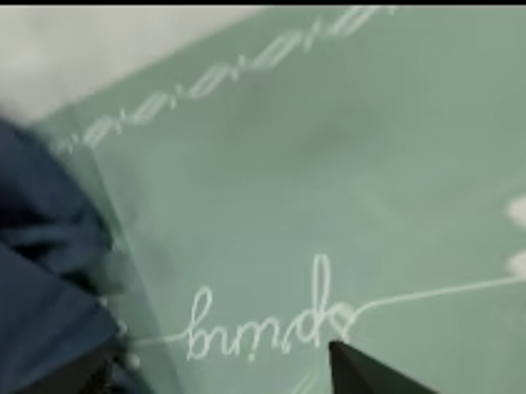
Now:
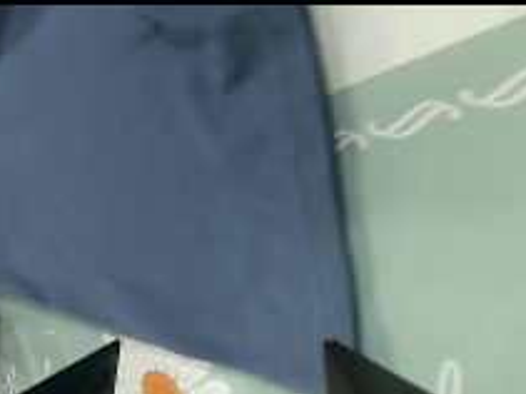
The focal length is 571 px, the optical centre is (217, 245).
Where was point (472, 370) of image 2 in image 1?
[345, 265]
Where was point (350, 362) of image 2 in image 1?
on the gripper
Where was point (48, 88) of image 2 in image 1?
out of view
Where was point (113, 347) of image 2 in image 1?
on the gripper
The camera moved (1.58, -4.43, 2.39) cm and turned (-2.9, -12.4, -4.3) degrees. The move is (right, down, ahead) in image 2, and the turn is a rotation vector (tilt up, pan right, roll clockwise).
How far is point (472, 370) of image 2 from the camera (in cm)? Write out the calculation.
Match in image 1: (345, 265)
Lens distortion: small
Corrected for the turn = (345, 265) rotated by (2.9, 12.4, 4.3) degrees = (482, 252)
Shift in y = 252 − 370 = -118 px
Pixels from centre = 252 − 245 = 7 px
Depth = (focal length × move down − pixels from centre × move ahead) / shift = (571 × (-4.43) − 7 × 2.39) / (-118) = (-2529.53 − 16.73) / (-118) = -2546.26 / (-118) = 21.6 cm
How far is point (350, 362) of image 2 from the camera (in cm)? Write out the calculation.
Match in image 1: it moves with the camera, so can't triangulate
Estimated depth ≈ 17.3 cm
